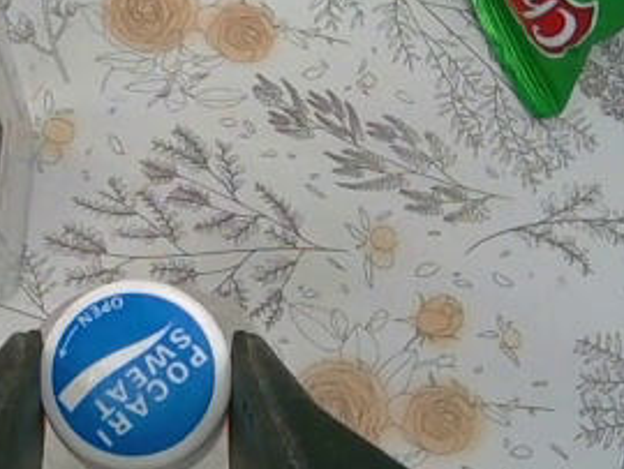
Operator: How far away does point column 551, row 114 sit from the point where this was shot?
[1] 0.206 m
[2] 0.766 m
[3] 0.397 m
Robot: 3
Operator: With point column 33, row 352 as zero, what's the depth of point column 331, row 45?
[1] 0.125 m
[2] 0.264 m
Robot: 2
Operator: So how far away from us is point column 537, row 199 in this picture?
[1] 0.244 m
[2] 0.394 m
Robot: 2
Operator: camera to point column 260, row 151 distance pls
[1] 0.375 m
[2] 0.081 m
[3] 0.806 m
[4] 0.174 m
Robot: 1
